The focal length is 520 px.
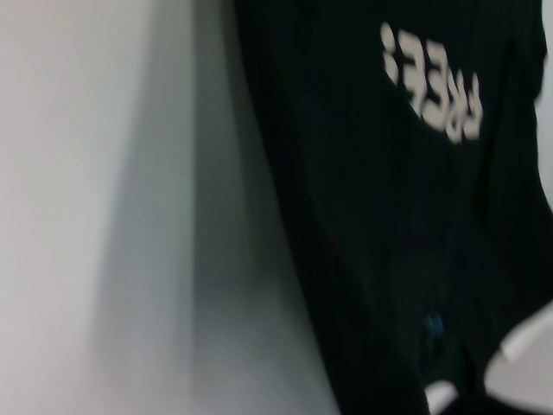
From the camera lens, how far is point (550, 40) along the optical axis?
23.79 inches

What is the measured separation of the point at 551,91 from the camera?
0.615 meters
